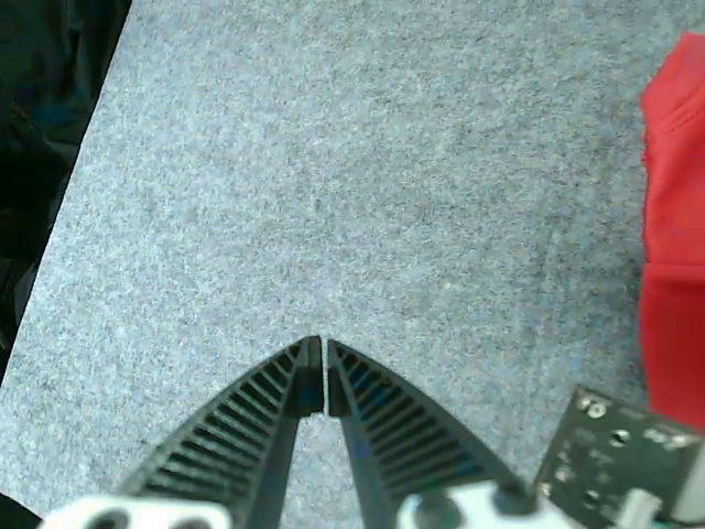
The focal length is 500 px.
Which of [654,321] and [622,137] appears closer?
[654,321]

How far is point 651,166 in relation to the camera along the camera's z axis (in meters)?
0.205

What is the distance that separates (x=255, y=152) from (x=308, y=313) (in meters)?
0.120

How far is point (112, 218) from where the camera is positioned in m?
0.379

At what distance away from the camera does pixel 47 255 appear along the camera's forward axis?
1.310 ft

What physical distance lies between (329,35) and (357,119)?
6.9cm

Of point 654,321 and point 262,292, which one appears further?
point 262,292

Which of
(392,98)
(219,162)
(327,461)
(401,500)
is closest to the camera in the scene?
(401,500)

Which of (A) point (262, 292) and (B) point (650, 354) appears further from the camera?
(A) point (262, 292)

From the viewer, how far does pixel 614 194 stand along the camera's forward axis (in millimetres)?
240

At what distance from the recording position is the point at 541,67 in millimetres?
269

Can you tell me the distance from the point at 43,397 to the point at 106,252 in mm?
114

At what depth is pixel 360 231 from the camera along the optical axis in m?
0.292

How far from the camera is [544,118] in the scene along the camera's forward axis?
0.859ft

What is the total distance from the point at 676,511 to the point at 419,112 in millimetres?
233

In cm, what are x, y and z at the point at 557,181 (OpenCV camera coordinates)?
(10.5, -4.2, 25.2)

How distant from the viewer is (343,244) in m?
0.295

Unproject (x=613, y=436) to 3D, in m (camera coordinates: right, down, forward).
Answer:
(0.070, 0.046, 0.133)

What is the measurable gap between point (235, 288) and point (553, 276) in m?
0.189

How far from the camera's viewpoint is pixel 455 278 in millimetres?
262

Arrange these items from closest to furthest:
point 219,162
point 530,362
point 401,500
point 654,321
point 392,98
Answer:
point 401,500
point 654,321
point 530,362
point 392,98
point 219,162

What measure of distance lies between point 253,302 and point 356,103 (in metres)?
0.141

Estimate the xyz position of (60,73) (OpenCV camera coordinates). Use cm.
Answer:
(-26.2, -17.4, 45.0)
